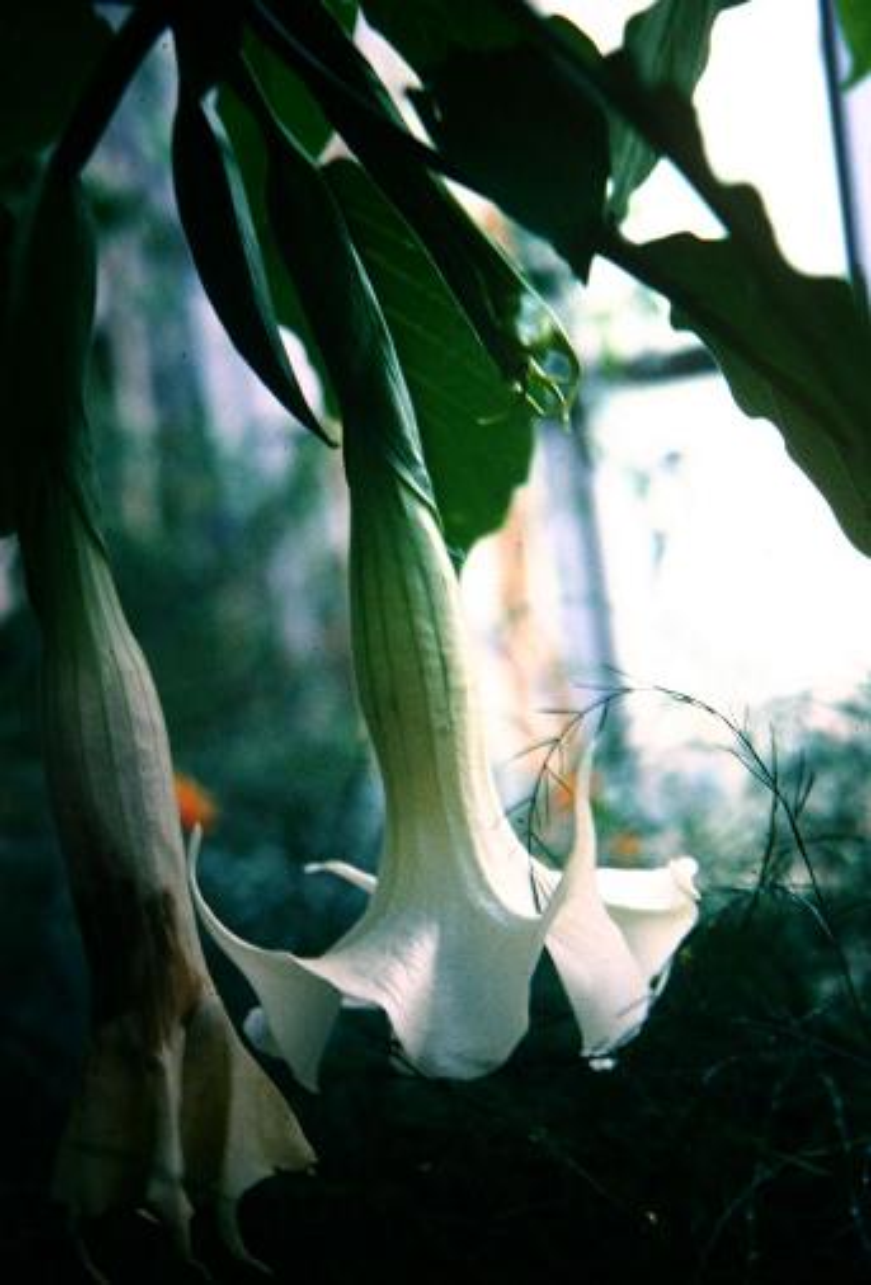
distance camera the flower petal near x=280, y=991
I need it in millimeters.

About 634mm.

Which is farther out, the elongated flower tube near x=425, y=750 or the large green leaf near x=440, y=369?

The large green leaf.

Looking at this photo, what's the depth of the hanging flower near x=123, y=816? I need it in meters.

About 0.654m.

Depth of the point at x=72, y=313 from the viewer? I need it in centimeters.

About 67.5cm.

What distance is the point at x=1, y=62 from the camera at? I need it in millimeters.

About 805mm.

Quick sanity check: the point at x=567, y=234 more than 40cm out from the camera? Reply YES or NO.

YES.

